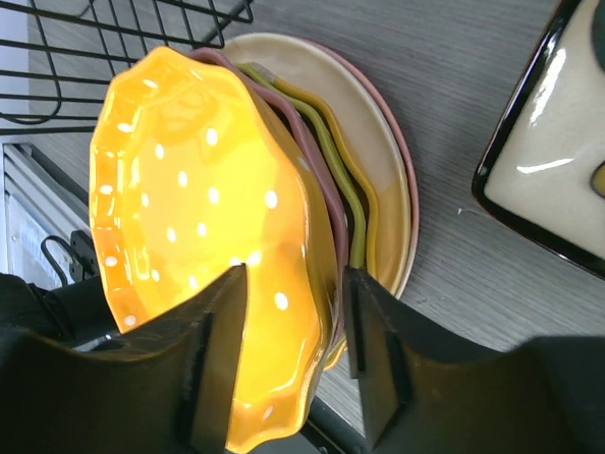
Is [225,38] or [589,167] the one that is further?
[225,38]

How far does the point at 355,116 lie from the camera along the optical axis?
201 millimetres

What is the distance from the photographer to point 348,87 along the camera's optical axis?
0.661 feet

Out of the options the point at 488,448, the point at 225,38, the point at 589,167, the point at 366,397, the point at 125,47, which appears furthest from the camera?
the point at 125,47

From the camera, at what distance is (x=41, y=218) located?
526mm

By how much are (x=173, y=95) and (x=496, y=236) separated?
0.169 metres

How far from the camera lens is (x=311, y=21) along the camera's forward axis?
23.2cm

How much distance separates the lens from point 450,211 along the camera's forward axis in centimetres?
20.6

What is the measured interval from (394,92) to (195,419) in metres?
0.186

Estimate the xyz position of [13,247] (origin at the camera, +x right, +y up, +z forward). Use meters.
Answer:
(-0.445, -0.032, 0.608)

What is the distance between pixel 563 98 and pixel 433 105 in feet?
0.242

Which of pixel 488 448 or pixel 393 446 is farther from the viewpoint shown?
pixel 393 446

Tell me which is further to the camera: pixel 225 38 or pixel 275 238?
pixel 225 38

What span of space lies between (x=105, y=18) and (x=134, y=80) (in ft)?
0.724

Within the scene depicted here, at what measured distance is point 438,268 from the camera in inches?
8.54

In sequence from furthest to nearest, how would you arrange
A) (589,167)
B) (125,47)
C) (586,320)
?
(125,47)
(586,320)
(589,167)

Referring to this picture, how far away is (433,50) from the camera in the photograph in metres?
0.196

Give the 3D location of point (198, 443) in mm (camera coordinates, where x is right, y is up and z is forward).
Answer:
(-22, -47, 85)

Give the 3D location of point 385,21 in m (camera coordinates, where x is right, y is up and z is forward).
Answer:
(0.043, 0.107, 0.207)

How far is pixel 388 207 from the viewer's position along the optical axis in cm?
20.1

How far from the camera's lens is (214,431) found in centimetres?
10.0

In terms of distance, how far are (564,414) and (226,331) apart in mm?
91

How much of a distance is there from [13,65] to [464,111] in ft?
1.757
